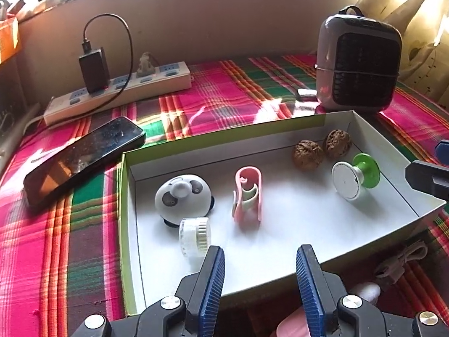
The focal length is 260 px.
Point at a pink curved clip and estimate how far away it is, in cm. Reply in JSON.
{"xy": [249, 176], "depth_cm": 21.3}
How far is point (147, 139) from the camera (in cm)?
27.7
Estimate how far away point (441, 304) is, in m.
0.148
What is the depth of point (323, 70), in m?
0.294
